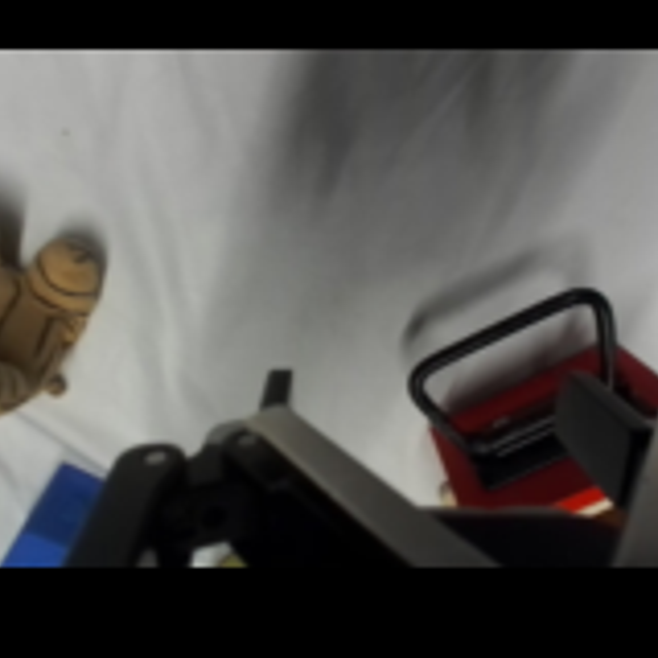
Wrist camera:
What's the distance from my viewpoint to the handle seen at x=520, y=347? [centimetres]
Looks like 29.7 centimetres.

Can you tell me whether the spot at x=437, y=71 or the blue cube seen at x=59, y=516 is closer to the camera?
the spot at x=437, y=71

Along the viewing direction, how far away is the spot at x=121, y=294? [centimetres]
26.5 centimetres from the camera.

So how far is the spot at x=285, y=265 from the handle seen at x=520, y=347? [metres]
They're about 0.148 metres apart.

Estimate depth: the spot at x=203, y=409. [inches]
The spot at x=203, y=409 sits about 11.8 inches away.

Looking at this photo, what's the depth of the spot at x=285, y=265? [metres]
Its depth is about 0.264 metres.

